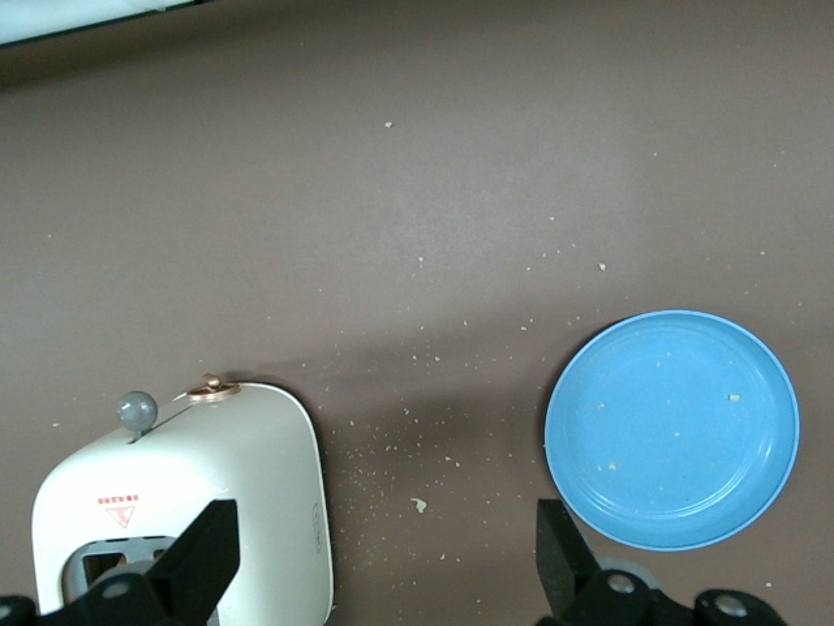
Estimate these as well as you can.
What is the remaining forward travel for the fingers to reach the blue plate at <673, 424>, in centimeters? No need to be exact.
about 25 centimeters
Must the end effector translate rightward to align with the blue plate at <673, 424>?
yep
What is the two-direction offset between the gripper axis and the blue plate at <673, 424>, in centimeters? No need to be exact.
22 centimeters right, 5 centimeters down
